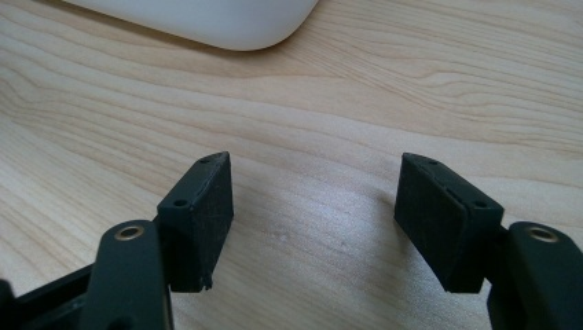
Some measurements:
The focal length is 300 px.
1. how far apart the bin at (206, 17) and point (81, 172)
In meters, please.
about 0.079 meters
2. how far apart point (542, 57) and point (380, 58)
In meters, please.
about 0.080 meters
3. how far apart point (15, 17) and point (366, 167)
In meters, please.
about 0.198 meters
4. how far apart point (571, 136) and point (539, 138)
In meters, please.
about 0.013 meters
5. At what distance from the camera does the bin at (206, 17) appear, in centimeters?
about 12.2 centimeters
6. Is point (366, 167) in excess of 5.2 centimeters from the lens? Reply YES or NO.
YES
